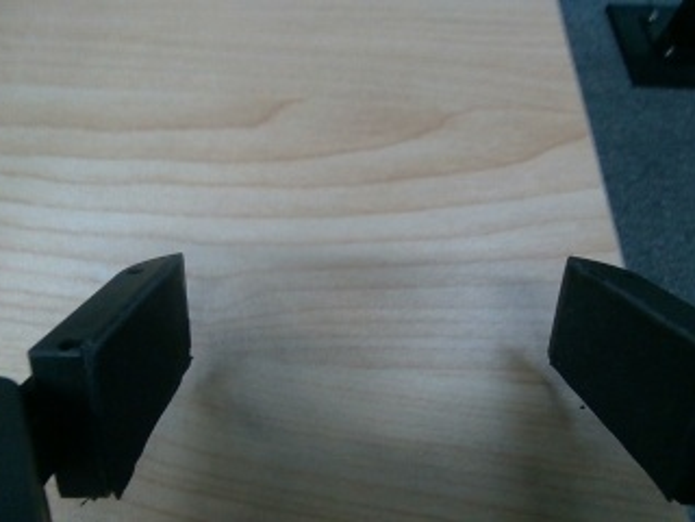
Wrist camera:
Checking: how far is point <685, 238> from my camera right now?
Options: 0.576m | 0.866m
0.866m
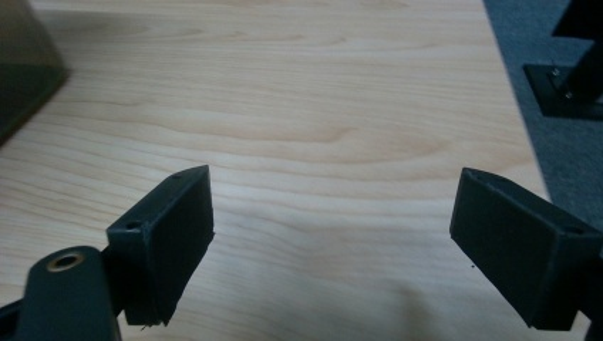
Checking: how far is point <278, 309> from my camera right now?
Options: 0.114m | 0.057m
0.114m
